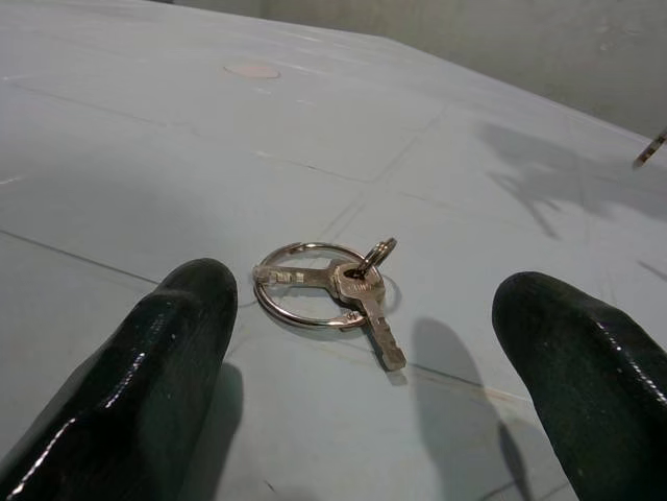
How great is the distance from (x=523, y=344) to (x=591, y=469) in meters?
0.027

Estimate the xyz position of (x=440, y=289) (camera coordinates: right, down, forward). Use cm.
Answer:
(3.5, 1.4, 14.5)

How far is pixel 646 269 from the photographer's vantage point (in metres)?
0.191

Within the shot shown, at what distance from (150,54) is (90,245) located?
26.5cm

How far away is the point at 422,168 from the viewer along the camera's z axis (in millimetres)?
238

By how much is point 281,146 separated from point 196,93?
9.1cm

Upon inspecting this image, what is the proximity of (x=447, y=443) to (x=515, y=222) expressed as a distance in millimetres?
136

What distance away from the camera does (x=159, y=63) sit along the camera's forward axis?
1.042 ft

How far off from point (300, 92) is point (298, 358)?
0.863 ft

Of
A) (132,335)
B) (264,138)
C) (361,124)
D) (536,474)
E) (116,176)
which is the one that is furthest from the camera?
(361,124)

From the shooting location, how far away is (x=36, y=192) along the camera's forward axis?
148 mm

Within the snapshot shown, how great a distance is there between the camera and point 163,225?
0.474 ft

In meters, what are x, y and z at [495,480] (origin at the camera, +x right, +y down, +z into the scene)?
(0.034, 0.050, 0.092)

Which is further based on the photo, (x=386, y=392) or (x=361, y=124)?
(x=361, y=124)

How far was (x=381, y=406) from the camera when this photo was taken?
0.102m

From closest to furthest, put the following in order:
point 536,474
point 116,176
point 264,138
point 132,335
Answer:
point 132,335 < point 536,474 < point 116,176 < point 264,138

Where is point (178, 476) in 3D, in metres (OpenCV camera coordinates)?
(-0.029, 0.041, 0.077)

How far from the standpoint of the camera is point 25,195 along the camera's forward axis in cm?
14.5

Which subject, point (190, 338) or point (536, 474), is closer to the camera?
point (190, 338)

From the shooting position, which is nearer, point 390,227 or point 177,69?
point 390,227

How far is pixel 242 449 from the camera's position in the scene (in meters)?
0.086

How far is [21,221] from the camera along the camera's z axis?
13.3 cm

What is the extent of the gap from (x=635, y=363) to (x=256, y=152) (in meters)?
0.183
